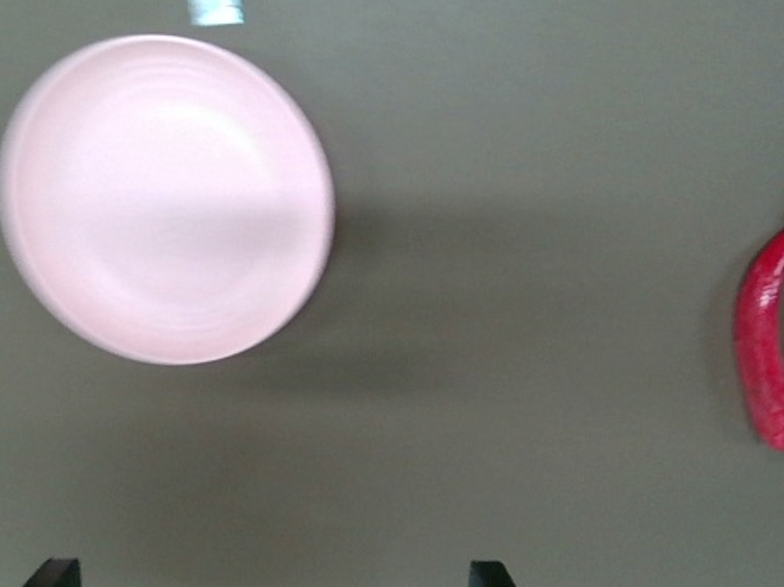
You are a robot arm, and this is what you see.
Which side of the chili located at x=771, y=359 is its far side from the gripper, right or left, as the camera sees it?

right

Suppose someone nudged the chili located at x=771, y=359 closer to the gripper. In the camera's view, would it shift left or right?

left

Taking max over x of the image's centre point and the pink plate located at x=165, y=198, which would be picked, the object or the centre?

the centre

